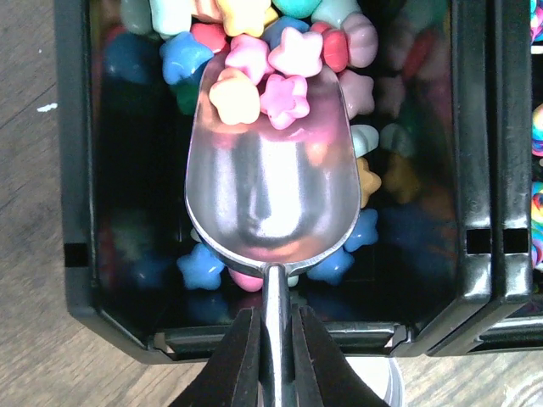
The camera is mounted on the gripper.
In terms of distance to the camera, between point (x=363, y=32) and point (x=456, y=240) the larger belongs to point (x=363, y=32).
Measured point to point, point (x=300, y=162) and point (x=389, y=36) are 7 cm apart.
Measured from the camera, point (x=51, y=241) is 17 cm away.
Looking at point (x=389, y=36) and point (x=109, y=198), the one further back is point (x=389, y=36).
